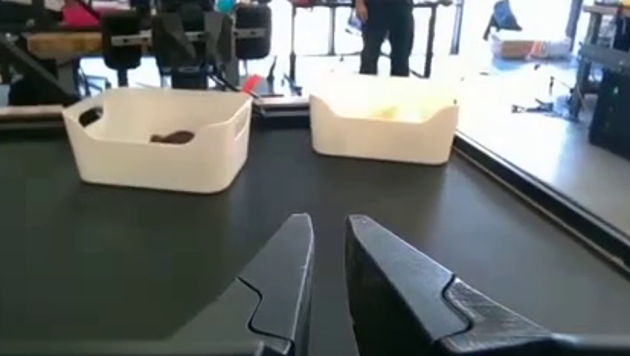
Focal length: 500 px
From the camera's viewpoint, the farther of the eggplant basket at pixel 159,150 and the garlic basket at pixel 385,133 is the garlic basket.
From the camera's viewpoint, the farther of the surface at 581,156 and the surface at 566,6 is the surface at 566,6.
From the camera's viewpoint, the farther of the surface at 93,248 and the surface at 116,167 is the surface at 116,167.
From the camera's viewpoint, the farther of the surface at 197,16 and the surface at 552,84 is the surface at 552,84.
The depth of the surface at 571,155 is three hundred six centimetres.
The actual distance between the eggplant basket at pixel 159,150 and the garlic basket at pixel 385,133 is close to twenty-nine centimetres.
